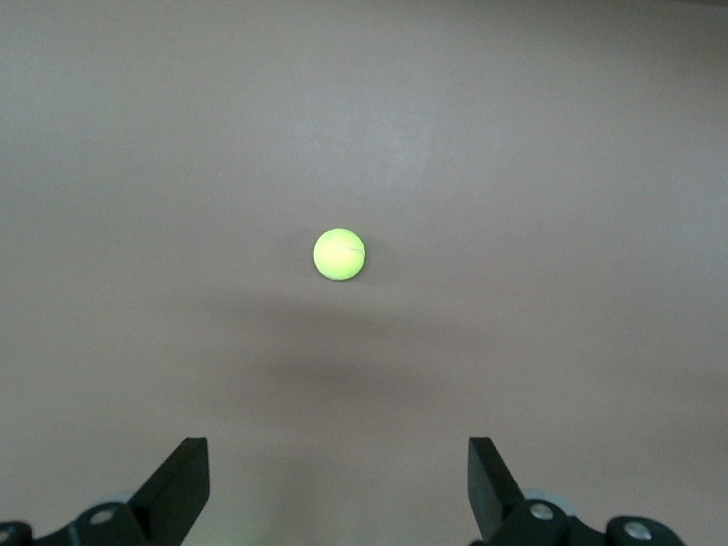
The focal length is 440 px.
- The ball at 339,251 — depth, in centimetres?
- About 54.5 cm.
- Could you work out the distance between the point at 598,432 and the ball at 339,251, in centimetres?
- About 45.9 cm.
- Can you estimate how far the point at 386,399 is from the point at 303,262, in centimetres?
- About 22.9 cm.
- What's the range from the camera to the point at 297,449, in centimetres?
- About 64.5 cm.
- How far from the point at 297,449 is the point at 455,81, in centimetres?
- About 55.6 cm.
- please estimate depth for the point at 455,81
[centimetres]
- About 56.8 cm.
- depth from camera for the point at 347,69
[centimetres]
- About 56.8 cm.
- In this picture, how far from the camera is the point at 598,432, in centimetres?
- About 63.4 cm.
